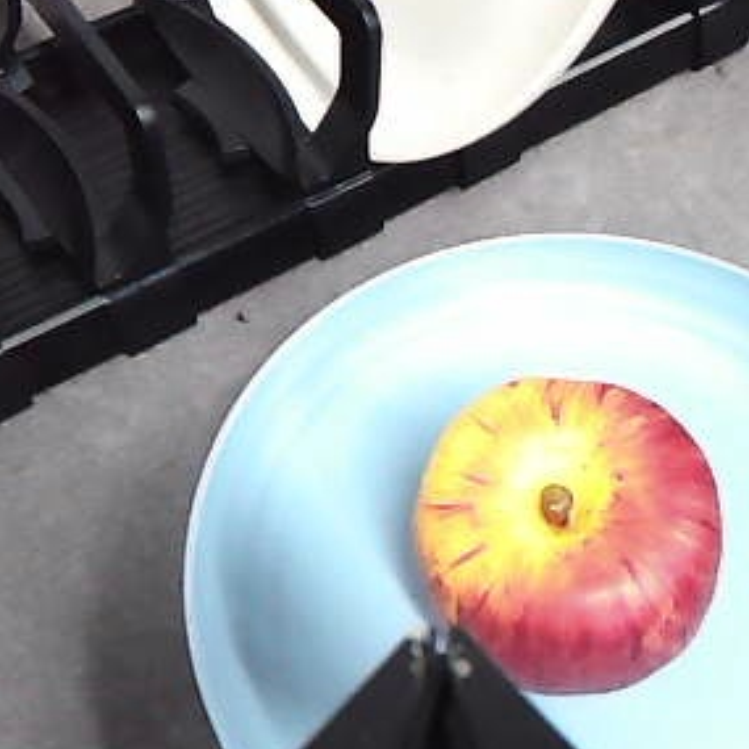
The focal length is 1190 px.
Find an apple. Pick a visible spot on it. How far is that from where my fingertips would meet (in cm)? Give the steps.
Where the fingertips would meet: at (436, 668), depth ≈ 13.3 cm
Apple: at (566, 519), depth ≈ 27.6 cm
Forward = object depth − fingertip depth = 27.6 − 13.3 = 14.3 cm
Right of the fingertips ≈ 3.0 cm
Down from the fingertips ≈ -0.6 cm
Total distance = √(forward² + right² + down²) = √(14.3² + 3.0² + (-0.6)²) = 14.6 cm
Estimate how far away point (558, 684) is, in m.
0.281
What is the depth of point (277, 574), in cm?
31.4
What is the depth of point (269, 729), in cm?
28.4
